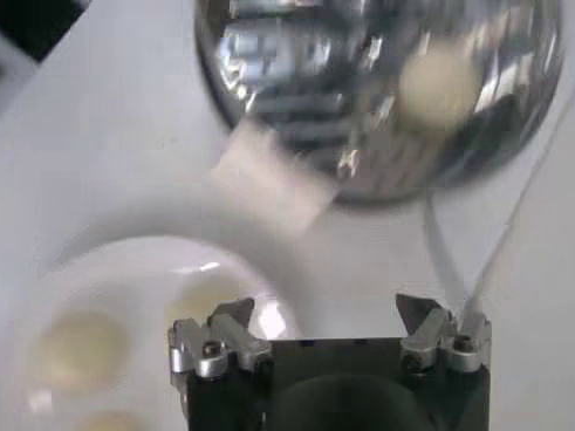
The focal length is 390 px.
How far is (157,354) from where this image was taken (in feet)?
1.43

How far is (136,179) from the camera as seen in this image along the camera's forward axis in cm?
45.1

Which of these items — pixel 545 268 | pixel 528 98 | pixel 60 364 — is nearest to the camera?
pixel 528 98

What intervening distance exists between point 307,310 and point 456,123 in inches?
10.65

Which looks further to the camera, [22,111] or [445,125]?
[22,111]

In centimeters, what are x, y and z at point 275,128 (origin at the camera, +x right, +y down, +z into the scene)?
(-0.9, -7.4, 32.9)

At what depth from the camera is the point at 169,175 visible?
457 mm

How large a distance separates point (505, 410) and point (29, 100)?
69.3 centimetres

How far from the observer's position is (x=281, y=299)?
46.4cm

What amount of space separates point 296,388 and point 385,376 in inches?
1.29

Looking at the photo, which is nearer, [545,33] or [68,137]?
[545,33]

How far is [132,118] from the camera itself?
1.493 ft

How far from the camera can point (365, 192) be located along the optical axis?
336 mm

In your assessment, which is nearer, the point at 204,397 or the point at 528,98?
the point at 204,397

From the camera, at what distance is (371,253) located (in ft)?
1.59

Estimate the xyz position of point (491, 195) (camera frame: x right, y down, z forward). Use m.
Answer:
(0.285, -0.029, 0.519)

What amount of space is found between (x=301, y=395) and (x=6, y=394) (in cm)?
41.7

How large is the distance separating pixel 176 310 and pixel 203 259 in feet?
0.22

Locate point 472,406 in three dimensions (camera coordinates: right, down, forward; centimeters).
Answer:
(6.3, 6.5, 12.5)

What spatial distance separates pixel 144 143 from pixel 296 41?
0.717ft

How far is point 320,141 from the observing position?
0.34m

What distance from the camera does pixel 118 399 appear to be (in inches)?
16.77

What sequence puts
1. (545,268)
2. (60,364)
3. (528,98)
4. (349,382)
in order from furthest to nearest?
(545,268) > (60,364) > (528,98) > (349,382)
